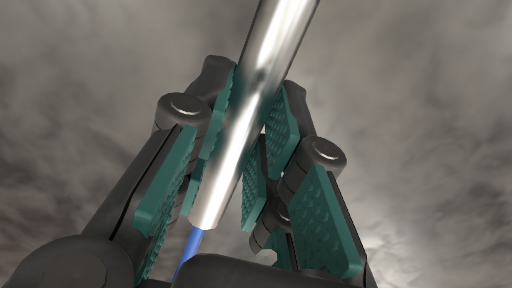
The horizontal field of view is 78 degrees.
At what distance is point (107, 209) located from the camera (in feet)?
0.202

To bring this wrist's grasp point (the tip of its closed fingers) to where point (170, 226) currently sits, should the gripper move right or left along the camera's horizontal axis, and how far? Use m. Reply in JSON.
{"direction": "left", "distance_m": 0.023}

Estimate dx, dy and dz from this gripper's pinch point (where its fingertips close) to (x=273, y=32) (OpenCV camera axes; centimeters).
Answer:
(1.4, -3.6, -2.7)

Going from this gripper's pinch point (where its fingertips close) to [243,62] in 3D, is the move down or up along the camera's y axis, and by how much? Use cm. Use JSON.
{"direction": "up", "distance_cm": 2.8}

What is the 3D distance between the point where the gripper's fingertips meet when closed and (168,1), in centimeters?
9.7

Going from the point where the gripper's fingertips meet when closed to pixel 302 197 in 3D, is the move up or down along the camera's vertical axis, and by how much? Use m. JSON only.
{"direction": "down", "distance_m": 0.019}

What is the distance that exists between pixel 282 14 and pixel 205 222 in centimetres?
10.9

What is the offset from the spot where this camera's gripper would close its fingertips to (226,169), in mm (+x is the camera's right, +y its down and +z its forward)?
(-6, 15, 8)

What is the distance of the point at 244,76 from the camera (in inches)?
4.76

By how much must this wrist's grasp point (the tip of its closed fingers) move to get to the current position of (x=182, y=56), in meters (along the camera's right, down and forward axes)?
(-0.038, -0.051, 0.060)

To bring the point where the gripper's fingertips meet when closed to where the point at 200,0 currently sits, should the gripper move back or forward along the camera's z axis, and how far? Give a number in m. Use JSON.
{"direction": "forward", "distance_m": 0.042}

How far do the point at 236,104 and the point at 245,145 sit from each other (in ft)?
0.066

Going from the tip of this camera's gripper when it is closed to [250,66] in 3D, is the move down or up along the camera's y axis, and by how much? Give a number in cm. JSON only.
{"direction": "up", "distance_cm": 2.6}

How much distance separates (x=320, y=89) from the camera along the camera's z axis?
0.208 m

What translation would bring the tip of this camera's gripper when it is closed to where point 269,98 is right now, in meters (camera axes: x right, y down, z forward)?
(0.013, -0.015, -0.010)

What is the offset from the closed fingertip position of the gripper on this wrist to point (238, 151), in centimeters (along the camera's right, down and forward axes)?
(0.0, 0.6, 0.3)

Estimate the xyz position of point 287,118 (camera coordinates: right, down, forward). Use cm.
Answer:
(1.1, -0.9, 11.0)

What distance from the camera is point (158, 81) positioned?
0.206 metres

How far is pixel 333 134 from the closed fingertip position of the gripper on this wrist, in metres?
0.112
